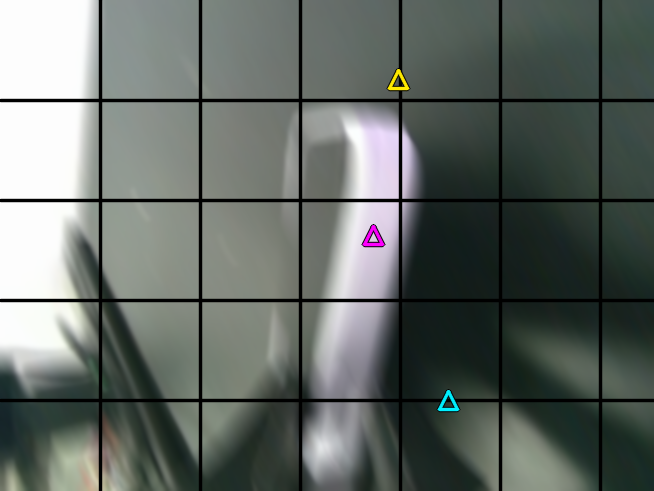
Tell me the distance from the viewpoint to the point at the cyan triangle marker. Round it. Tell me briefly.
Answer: Depth: 11 cm.
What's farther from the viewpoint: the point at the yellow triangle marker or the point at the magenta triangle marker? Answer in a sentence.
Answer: I'd go with the point at the yellow triangle marker.
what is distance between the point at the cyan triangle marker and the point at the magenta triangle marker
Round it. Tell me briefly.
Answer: Somewhere around 6 cm.
